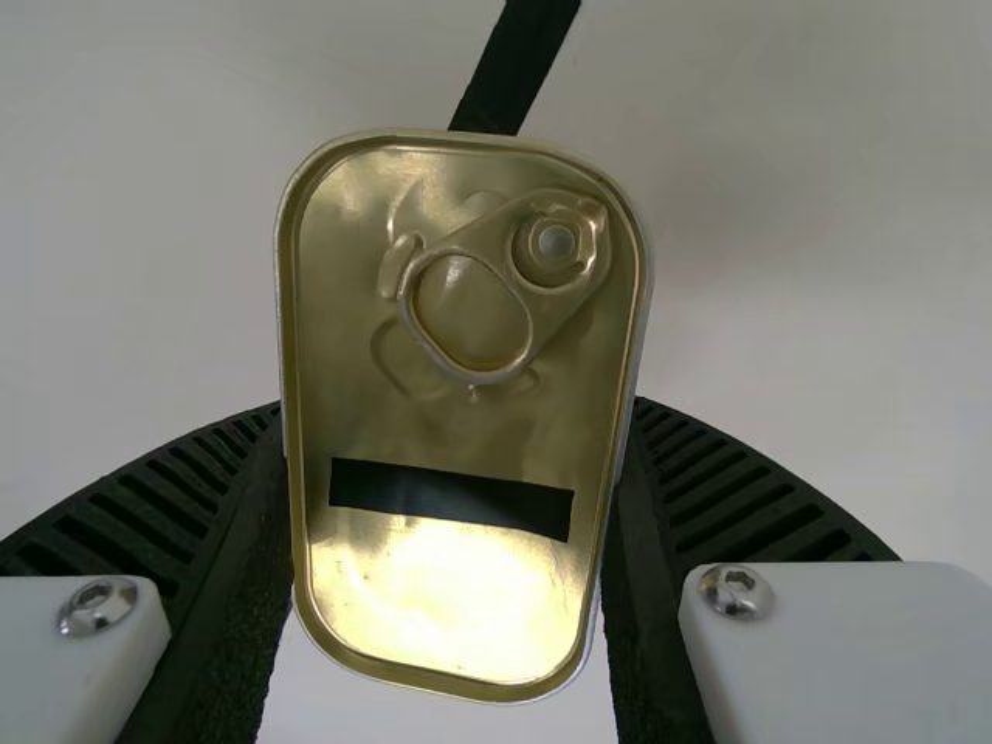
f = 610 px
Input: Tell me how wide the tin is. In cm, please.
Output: Around 5.3 centimeters, I'd say.
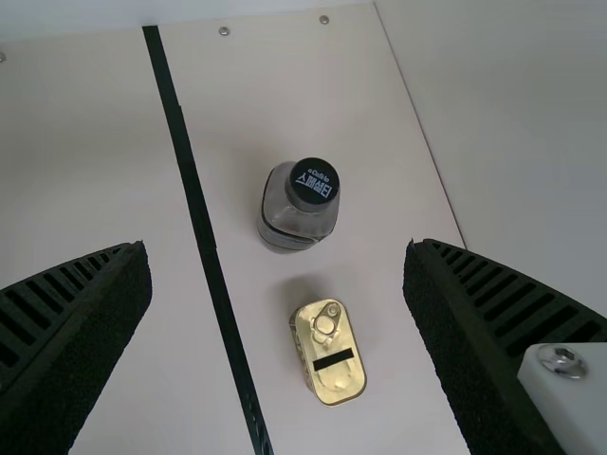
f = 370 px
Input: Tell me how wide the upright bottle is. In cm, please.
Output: Around 6.5 centimeters, I'd say.
